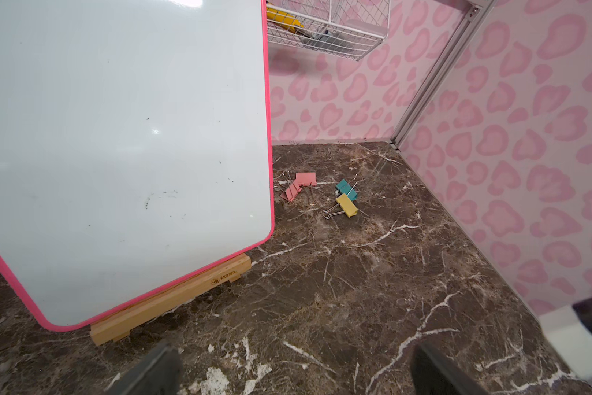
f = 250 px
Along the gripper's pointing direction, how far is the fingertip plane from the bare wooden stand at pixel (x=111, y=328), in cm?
Along the tool axis, the bare wooden stand at pixel (x=111, y=328) sits beyond the tool tip by 12.4 cm.
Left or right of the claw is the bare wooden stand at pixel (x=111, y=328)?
To bring the tool in line with the bare wooden stand at pixel (x=111, y=328), nudge it left.
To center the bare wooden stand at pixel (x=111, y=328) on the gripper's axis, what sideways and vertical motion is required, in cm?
The alignment correction needed for the bare wooden stand at pixel (x=111, y=328) in the gripper's frame is 19.9 cm to the left and 13.5 cm down.
